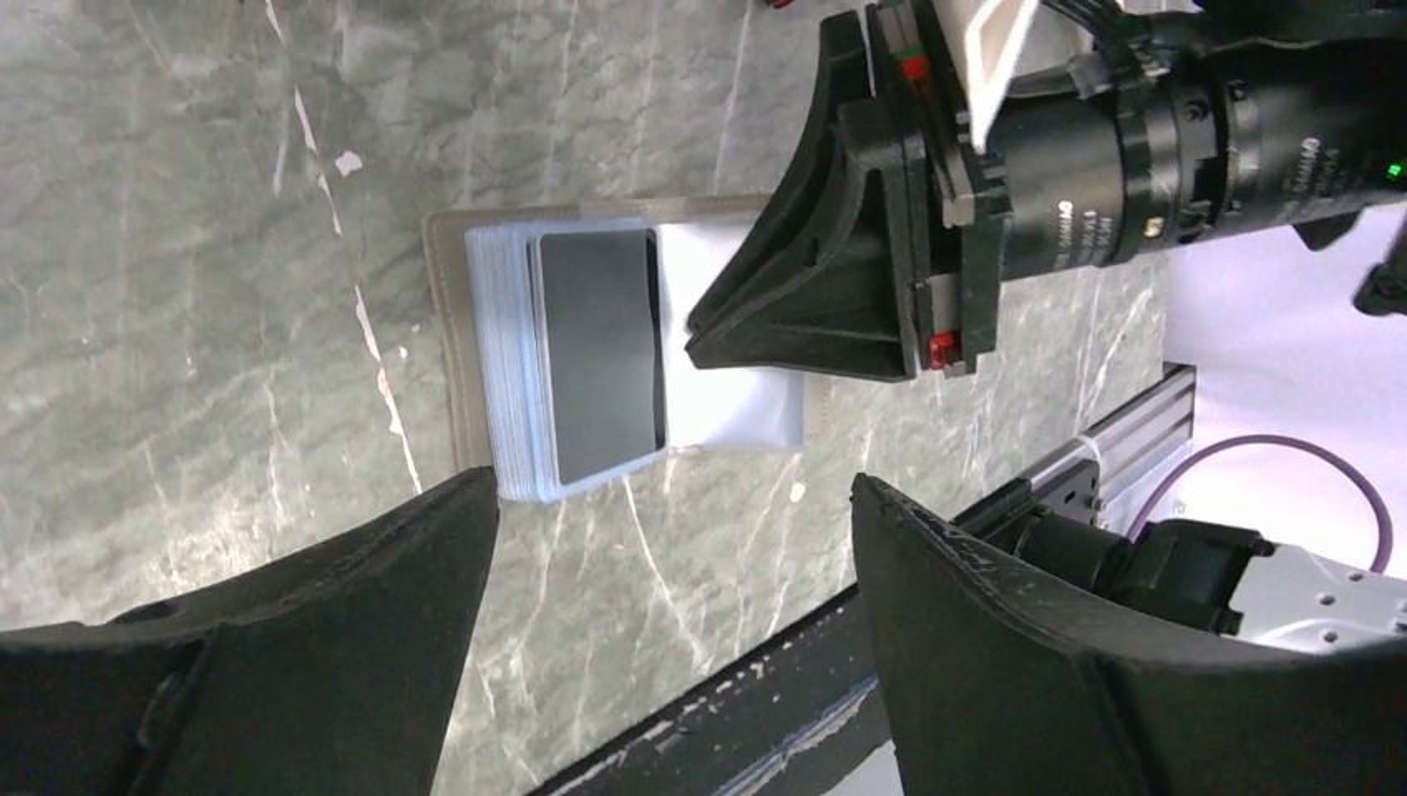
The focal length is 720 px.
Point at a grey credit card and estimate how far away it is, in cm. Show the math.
Position in the image: (598, 266)
Edges: (594, 233), (607, 468)
Span in pixels = √((607 - 594)² + (468 - 233)²) = 235 px
Real span ≈ 8.4 cm
Distance = focal length × real span / span in pixels = 720 × 8.4 / 235 = 25.7 cm
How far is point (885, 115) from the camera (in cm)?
16.9
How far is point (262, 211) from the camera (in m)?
0.21
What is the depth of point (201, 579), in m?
0.21
